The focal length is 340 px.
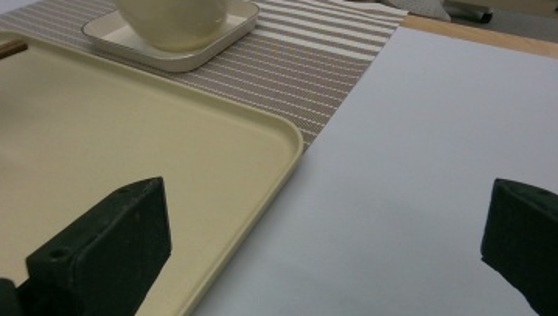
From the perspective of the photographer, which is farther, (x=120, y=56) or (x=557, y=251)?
(x=120, y=56)

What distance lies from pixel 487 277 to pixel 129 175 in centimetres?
22.3

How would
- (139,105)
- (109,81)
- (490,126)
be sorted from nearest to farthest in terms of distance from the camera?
(490,126), (139,105), (109,81)

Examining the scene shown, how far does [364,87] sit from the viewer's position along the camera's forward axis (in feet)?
0.98

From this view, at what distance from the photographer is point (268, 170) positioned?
226 millimetres

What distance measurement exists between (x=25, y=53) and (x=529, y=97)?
0.48m

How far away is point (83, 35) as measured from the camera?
0.39 meters

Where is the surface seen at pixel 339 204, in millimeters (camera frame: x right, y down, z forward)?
(38, 29, 208)

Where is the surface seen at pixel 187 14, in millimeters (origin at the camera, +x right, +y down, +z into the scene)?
(-81, -127, 307)

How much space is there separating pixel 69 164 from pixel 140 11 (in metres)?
0.15

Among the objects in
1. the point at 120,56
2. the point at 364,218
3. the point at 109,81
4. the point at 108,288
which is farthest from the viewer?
the point at 120,56

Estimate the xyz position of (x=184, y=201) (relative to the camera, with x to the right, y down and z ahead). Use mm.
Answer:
(-58, 27, 210)

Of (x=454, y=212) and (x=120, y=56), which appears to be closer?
(x=454, y=212)

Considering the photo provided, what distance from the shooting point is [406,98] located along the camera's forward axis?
11.29 inches

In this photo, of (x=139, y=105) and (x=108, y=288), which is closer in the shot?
(x=108, y=288)

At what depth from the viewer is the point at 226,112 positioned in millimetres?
268

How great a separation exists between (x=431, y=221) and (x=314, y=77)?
0.567ft

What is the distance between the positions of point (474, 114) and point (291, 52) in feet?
0.60

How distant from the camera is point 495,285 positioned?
166mm

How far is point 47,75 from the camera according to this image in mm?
323

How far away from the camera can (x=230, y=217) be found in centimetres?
20.0

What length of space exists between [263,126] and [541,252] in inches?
7.85

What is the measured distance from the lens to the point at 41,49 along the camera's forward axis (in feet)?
1.17
